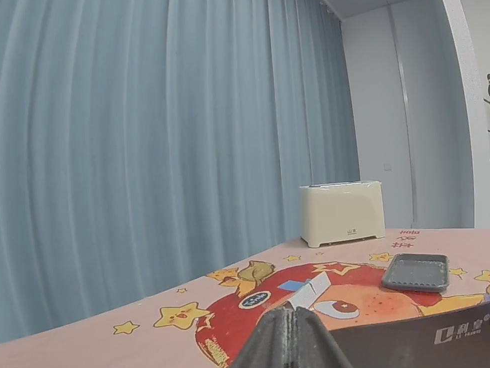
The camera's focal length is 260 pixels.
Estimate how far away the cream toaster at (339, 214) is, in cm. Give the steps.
Actual span ≈ 23.3 cm
Endpoints: (301, 217), (383, 211)
Span in the image = √((383 − 301)² + (217 − 211)²) = 82 px
Distance = focal length × actual span / span in the image = 260 × 23.3 / 82 = 73.9 cm
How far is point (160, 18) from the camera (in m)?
0.968
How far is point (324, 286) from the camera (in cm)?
40.5
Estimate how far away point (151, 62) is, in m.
0.944
